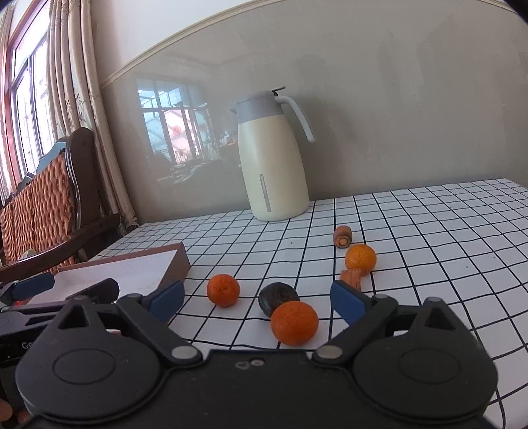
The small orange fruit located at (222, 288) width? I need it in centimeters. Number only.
4.0

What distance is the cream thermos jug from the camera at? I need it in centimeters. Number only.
47.6

